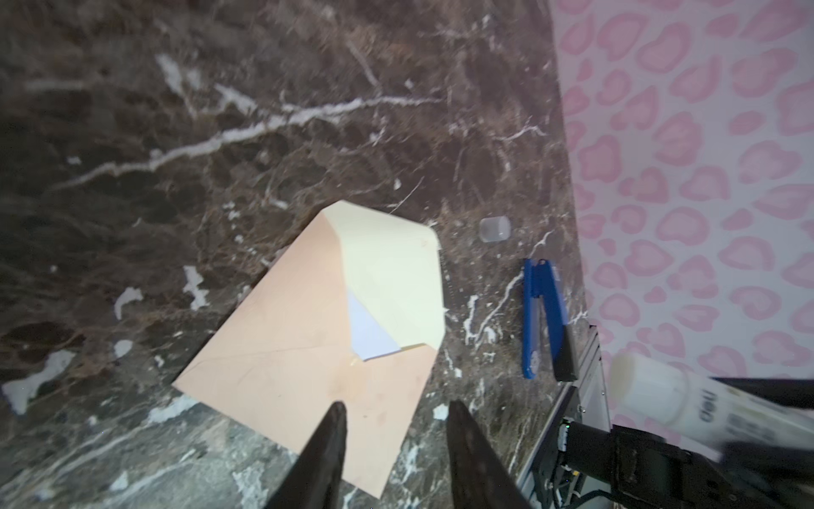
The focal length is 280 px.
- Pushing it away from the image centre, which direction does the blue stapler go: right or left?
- right
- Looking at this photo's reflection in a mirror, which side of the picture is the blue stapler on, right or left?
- left
